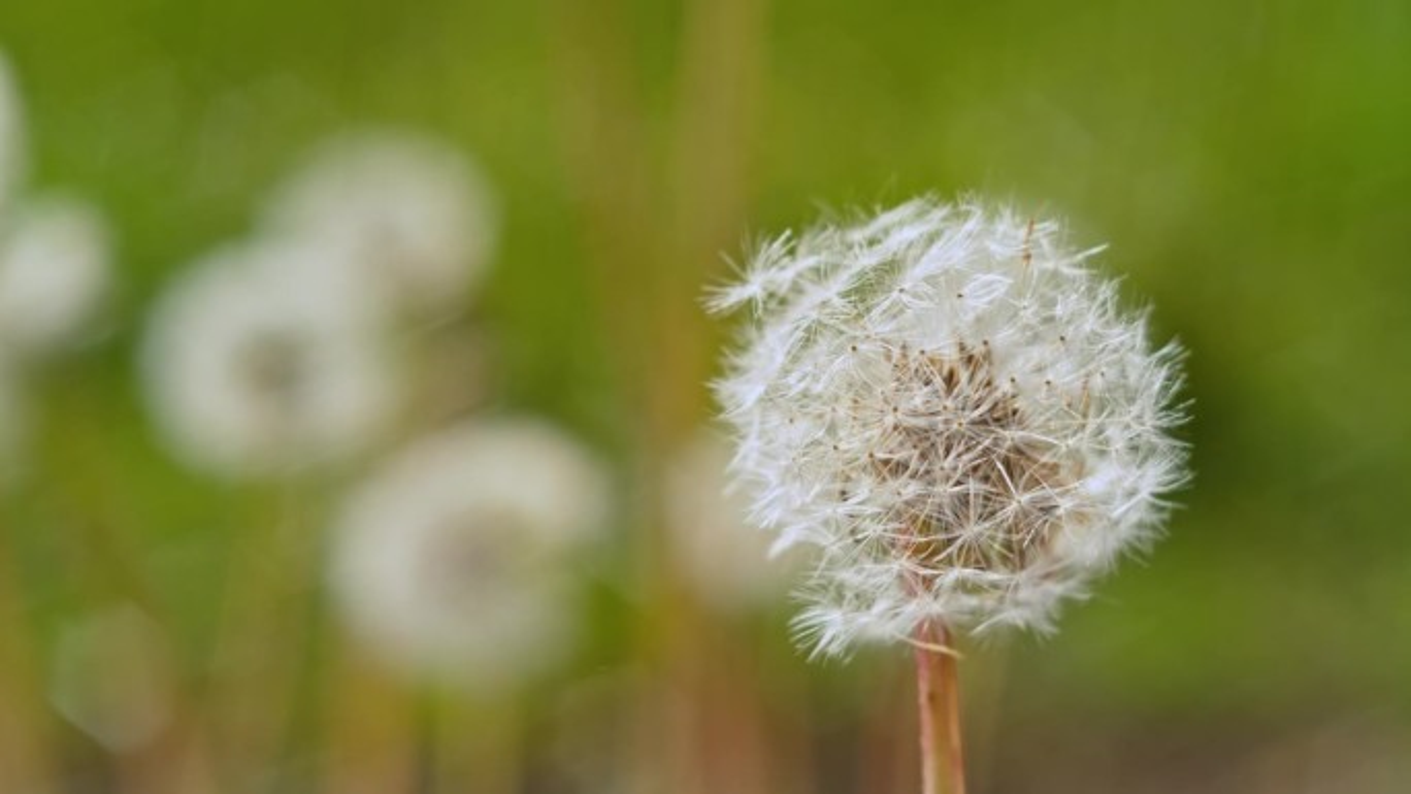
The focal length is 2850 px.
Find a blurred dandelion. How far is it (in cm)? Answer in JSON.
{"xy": [469, 551], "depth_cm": 46.3}
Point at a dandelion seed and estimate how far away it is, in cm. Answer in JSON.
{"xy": [945, 419], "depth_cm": 25.9}
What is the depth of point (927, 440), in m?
0.258
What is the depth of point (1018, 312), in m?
0.269
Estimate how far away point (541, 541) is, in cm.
45.7
